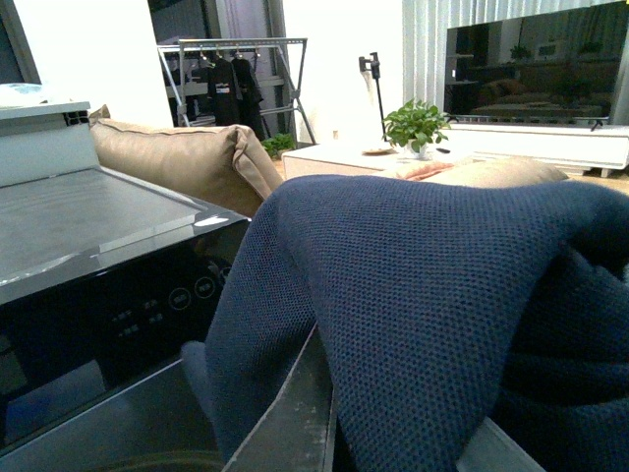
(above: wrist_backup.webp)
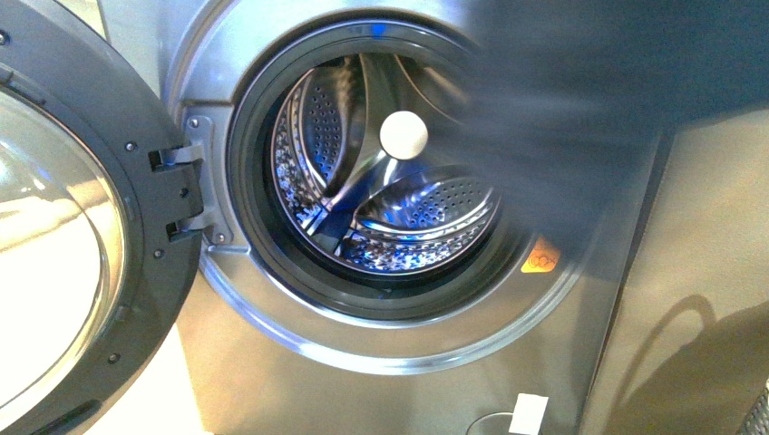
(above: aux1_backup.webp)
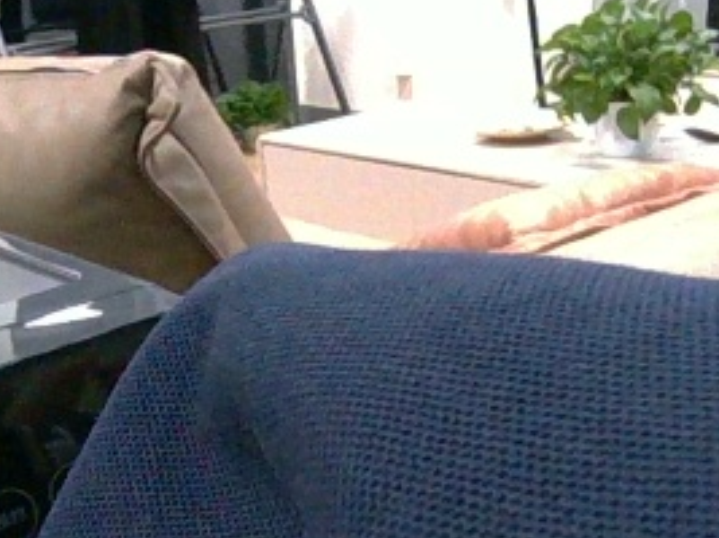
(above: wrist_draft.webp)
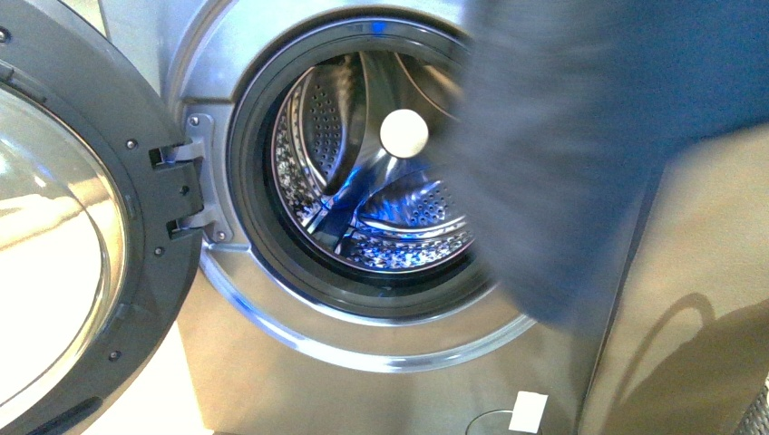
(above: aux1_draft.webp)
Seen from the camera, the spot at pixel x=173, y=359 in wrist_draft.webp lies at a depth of 4 inches.
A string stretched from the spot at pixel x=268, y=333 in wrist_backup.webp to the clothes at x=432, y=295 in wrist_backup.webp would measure 2 inches.
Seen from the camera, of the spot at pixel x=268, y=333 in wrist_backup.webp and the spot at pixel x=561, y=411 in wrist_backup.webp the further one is the spot at pixel x=268, y=333 in wrist_backup.webp.
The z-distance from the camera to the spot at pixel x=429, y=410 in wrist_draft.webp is 3 inches.
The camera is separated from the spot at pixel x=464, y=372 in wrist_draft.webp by 3 inches.
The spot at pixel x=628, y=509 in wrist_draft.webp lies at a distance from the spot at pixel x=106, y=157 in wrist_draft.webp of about 25 inches.
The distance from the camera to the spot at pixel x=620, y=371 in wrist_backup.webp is 3 inches.
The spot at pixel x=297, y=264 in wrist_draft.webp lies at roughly 4 inches from the camera.
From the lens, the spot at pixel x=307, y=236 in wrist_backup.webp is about 3 inches away.
